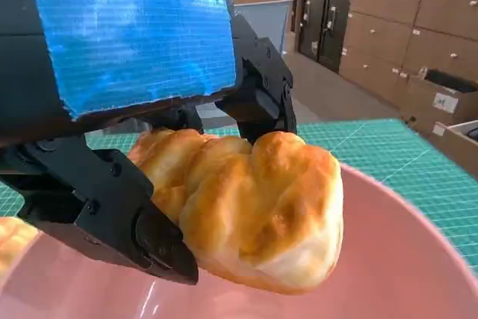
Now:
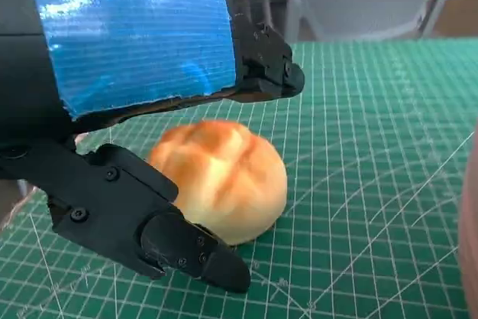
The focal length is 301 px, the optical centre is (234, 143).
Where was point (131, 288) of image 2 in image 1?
out of view
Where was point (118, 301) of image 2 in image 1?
out of view
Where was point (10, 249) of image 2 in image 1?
out of view
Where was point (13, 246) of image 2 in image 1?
out of view
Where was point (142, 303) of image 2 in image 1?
out of view
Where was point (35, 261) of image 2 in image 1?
out of view
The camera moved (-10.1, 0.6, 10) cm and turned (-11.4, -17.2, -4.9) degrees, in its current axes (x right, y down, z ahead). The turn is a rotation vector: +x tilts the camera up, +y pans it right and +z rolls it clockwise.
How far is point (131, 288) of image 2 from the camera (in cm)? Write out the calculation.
Match in image 1: out of view, so can't triangulate
Depth by eye ~ 14.7 cm
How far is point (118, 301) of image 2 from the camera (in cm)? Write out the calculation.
Match in image 1: out of view, so can't triangulate
Depth by eye ~ 14.1 cm
